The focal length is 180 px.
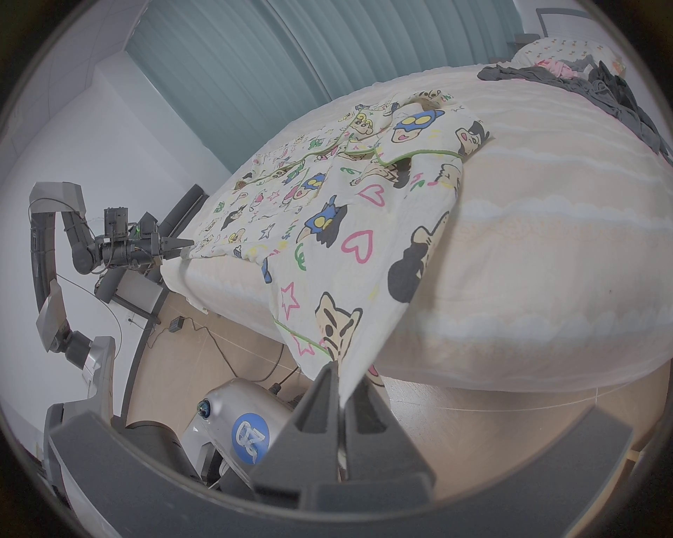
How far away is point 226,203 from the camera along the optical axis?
374 millimetres

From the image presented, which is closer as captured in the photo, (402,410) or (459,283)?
(459,283)

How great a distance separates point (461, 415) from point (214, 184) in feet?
9.277

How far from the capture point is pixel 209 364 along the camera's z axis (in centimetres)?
75.1

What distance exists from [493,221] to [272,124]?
6.875 feet

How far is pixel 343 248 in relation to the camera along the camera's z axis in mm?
118

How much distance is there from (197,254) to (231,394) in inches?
11.79

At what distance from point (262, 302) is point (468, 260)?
183 mm

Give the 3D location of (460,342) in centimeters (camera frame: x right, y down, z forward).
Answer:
(7.0, 4.1, 8.6)

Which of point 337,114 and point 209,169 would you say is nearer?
point 337,114

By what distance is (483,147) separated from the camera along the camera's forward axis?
120mm

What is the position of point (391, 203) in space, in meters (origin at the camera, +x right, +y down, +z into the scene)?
(0.040, -0.047, 0.124)

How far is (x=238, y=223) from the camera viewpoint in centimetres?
26.4

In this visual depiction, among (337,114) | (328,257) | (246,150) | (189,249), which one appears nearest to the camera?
(328,257)

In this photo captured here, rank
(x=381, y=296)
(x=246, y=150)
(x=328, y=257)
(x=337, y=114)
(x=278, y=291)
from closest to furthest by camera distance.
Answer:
(x=381, y=296) < (x=328, y=257) < (x=278, y=291) < (x=337, y=114) < (x=246, y=150)

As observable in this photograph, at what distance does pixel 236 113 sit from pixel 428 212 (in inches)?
89.72

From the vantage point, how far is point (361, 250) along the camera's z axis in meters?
0.110

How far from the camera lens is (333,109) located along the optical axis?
626 millimetres

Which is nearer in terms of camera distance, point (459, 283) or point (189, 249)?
point (459, 283)

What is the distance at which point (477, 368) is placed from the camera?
0.089 metres

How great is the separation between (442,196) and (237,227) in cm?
27.4

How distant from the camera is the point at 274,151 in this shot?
0.514 m

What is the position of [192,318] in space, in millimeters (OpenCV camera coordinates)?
(-1037, 356, 1078)
